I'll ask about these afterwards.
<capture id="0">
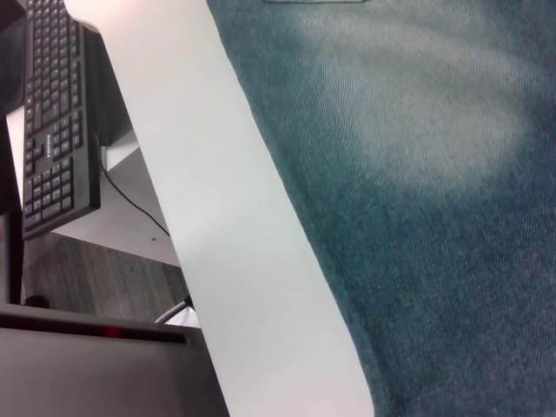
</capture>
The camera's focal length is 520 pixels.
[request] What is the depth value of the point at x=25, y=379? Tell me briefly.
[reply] 43.1 centimeters, roughly.
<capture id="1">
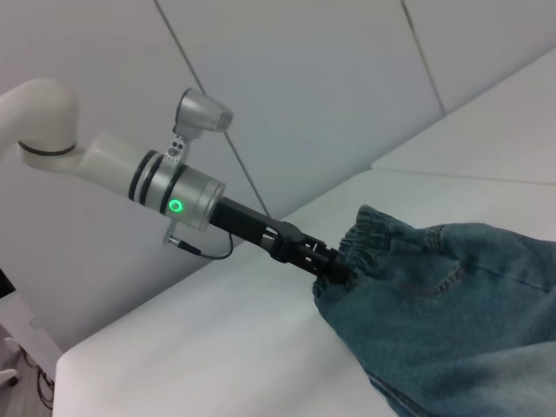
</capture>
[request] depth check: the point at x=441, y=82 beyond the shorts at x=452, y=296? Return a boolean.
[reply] true
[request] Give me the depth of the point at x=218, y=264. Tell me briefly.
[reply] About 80.4 centimeters from the camera.
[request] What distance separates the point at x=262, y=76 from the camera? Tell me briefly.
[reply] Maybe 77.9 centimeters.
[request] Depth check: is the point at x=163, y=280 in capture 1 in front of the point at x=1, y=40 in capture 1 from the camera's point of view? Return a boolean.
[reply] false
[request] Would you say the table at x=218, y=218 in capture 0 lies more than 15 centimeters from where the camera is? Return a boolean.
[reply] true
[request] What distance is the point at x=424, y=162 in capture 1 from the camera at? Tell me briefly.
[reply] Roughly 77.5 centimeters.
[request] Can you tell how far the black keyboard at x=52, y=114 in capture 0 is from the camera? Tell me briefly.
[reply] Roughly 73.5 centimeters from the viewpoint.
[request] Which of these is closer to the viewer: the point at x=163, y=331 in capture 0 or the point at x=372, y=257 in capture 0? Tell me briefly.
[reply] Should be the point at x=372, y=257 in capture 0.
